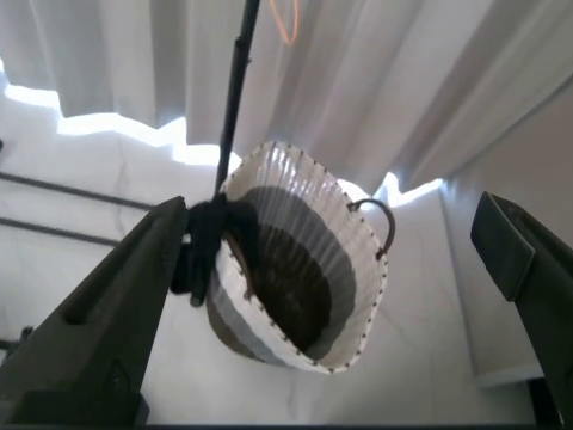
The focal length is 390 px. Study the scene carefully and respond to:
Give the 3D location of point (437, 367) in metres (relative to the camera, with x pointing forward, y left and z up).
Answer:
(1.210, -0.486, -0.489)

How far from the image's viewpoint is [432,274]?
1389mm

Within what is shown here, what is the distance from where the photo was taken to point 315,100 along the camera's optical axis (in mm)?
1191

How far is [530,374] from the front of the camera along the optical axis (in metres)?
1.037

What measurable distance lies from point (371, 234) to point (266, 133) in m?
0.593

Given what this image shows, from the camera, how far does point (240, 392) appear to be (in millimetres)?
1035

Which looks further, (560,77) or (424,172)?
(424,172)

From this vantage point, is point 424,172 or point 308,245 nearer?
point 308,245

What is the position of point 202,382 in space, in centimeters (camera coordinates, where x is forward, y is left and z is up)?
(102.5, 22.2, -44.4)

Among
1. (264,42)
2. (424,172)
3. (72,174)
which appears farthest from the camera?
(424,172)

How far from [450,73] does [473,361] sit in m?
0.919

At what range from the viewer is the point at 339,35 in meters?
1.011

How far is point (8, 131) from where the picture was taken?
1.231m

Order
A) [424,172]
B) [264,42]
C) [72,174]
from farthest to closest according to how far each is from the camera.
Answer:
[424,172] → [72,174] → [264,42]

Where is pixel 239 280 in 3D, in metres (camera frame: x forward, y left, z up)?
(0.708, 0.085, -0.118)

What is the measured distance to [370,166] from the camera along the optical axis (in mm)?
1373

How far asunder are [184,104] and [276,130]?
313 millimetres

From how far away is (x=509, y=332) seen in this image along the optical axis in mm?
1139

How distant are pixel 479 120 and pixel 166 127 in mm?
1055

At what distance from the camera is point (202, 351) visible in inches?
41.78

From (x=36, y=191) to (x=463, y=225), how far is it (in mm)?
1439

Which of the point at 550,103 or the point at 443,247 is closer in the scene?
the point at 550,103

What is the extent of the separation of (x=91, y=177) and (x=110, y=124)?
8.35 inches
